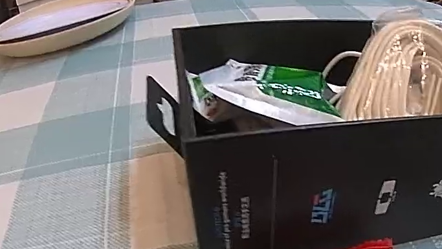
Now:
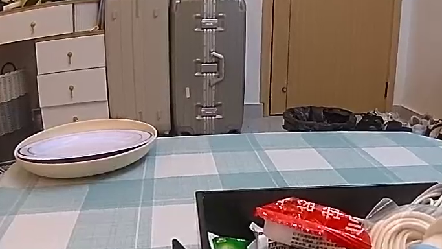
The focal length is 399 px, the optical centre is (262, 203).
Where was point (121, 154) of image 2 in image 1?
[97, 21]
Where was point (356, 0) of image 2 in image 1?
out of view
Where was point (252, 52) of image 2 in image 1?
out of view
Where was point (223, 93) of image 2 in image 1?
out of view
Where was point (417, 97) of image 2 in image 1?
out of view
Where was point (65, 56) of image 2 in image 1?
out of view
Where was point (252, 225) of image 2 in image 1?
[235, 60]
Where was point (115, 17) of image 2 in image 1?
out of view
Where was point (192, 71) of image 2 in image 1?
out of view
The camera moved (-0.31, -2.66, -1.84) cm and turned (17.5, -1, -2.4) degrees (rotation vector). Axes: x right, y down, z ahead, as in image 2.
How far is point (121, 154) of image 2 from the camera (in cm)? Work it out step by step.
Match in image 1: (97, 21)
Lens distortion: too large to triangulate
Estimated depth ≈ 43.6 cm
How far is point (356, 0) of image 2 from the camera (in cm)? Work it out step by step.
Match in image 1: out of view, so can't triangulate
Estimated depth ≈ 224.9 cm
